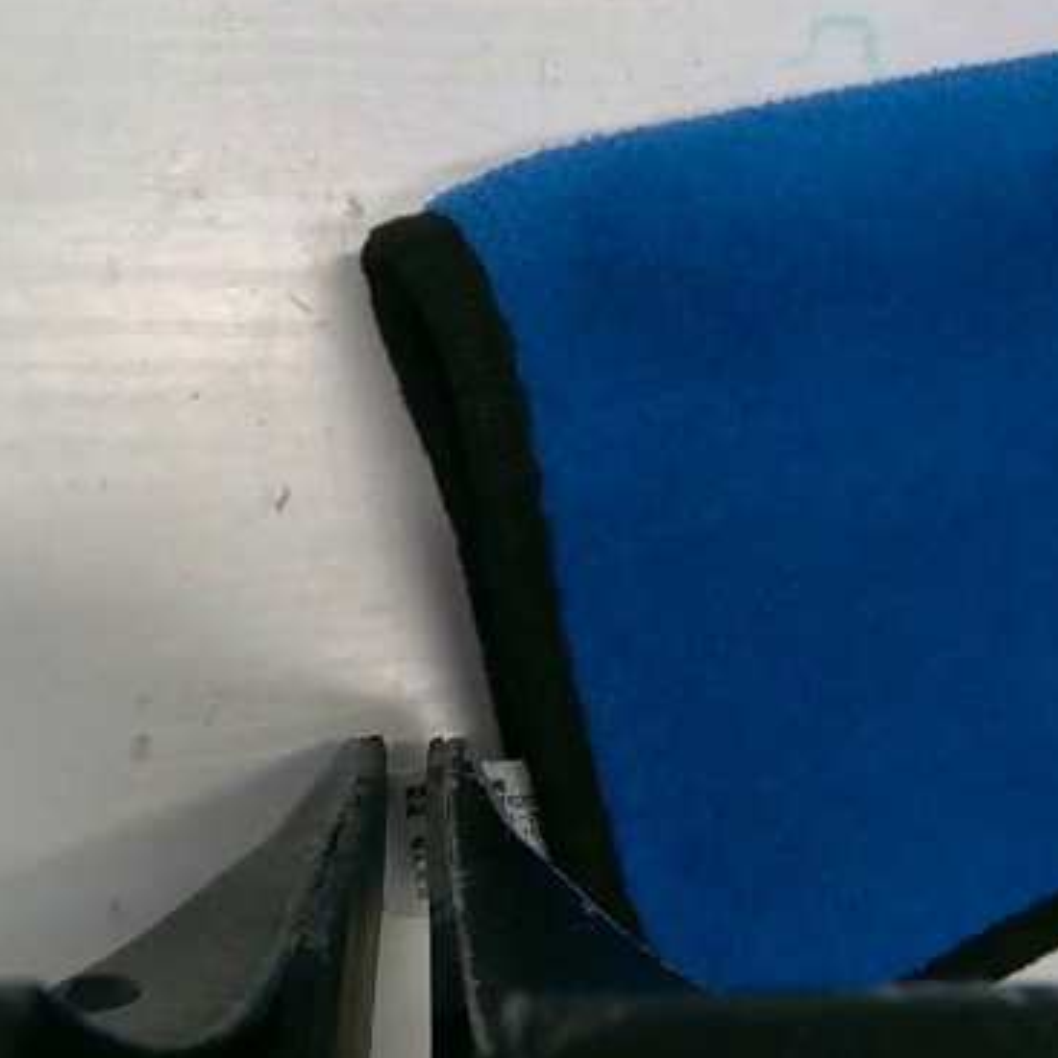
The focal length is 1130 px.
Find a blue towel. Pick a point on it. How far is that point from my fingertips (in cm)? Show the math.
Where the fingertips would meet: pixel (409, 760), depth ≈ 14.8 cm
Blue towel: pixel (898, 436), depth ≈ 16.7 cm
Forward = object depth - fingertip depth = 16.7 - 14.8 = 1.9 cm
Right of the fingertips ≈ 7.2 cm
Down from the fingertips ≈ -4.5 cm
Total distance = √(forward² + right² + down²) = √(1.9² + 7.2² + (-4.5)²) = 8.7 cm
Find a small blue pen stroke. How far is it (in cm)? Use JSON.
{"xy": [834, 24], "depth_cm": 17.3}
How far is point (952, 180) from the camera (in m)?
0.167
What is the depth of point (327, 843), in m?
0.110
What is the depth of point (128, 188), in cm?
13.7
